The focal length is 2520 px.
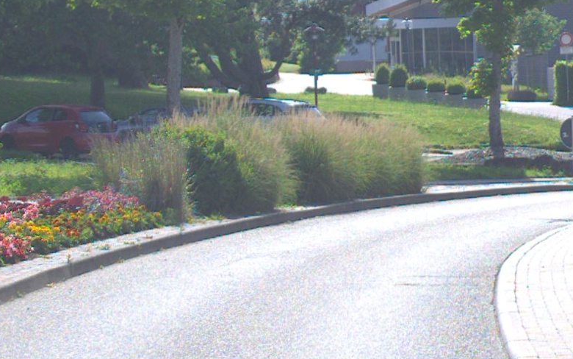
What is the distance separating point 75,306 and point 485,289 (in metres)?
3.36

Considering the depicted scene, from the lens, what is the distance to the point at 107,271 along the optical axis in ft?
70.7

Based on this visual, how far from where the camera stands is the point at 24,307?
18.1m

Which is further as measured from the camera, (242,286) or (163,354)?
(242,286)

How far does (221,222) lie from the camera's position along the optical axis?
92.2ft

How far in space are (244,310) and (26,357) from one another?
3.27 metres

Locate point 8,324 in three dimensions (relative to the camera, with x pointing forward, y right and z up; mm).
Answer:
(17034, -1860, -957)

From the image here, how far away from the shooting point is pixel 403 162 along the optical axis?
37.0m

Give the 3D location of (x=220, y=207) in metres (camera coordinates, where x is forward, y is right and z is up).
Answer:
(29.89, -0.78, -0.32)

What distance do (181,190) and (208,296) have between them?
8671mm

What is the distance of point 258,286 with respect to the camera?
2036 cm

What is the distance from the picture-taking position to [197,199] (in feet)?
91.9

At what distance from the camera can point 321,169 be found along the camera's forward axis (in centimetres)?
3412

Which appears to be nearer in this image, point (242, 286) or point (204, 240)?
point (242, 286)

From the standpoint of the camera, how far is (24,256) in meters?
20.7

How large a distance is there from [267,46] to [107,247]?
49302mm

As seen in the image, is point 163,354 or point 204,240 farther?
point 204,240

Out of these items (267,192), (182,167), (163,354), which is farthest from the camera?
(267,192)

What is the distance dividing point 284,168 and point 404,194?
6.33 m

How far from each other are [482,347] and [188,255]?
9.59 metres

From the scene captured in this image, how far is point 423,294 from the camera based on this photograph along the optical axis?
19364mm

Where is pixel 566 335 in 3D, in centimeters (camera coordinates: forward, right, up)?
(1551, 173, -95)

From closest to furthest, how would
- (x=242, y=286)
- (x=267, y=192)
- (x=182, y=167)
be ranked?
(x=242, y=286), (x=182, y=167), (x=267, y=192)
